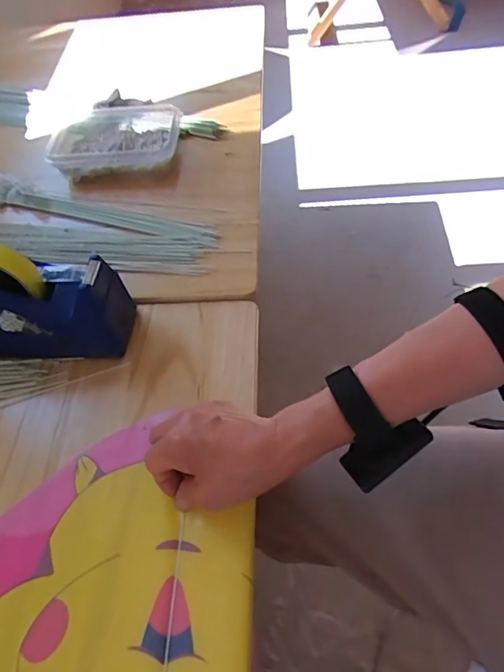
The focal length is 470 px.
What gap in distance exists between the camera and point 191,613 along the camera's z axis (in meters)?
0.36

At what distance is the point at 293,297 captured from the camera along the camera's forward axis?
114.5cm

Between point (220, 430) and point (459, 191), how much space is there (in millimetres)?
1238

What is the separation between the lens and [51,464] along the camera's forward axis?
43.8 cm

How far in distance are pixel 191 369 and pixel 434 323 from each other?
24.7 cm

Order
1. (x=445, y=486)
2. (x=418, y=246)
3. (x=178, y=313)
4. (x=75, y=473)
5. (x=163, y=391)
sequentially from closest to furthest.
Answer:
(x=445, y=486)
(x=75, y=473)
(x=163, y=391)
(x=178, y=313)
(x=418, y=246)

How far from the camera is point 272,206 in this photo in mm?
1350

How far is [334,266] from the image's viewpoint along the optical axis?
1.15 metres

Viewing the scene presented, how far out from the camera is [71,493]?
420 mm

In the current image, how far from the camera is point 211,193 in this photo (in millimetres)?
641

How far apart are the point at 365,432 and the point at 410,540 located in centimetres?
11.6

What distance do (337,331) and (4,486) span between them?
0.84m

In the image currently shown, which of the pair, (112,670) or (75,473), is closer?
(112,670)

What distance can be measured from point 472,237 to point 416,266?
393mm

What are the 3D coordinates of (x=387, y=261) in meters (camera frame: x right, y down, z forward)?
(0.341, -0.187, 1.196)

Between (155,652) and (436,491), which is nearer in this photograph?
(155,652)

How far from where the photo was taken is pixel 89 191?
0.67 m

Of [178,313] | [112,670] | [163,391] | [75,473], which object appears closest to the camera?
[112,670]

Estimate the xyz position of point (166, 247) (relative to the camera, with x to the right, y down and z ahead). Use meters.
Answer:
(-0.104, -0.108, 0.579)

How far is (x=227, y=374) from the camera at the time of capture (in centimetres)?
48.4

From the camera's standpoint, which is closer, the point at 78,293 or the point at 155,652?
the point at 155,652

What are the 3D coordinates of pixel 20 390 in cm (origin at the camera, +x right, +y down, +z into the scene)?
(-23.5, 5.5, 48.0)

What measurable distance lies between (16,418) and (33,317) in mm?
102
